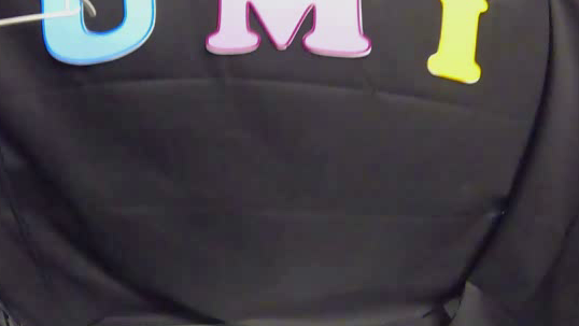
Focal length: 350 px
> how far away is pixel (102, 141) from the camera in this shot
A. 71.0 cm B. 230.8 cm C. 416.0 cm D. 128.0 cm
A.
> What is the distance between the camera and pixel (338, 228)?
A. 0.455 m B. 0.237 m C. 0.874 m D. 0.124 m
C.
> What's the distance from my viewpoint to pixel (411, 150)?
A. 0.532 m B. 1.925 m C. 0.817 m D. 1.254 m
C.
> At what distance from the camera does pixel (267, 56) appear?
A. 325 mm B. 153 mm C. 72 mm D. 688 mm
D.
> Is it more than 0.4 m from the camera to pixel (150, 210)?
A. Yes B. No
A.
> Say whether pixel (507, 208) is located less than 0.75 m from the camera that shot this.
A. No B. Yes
A.
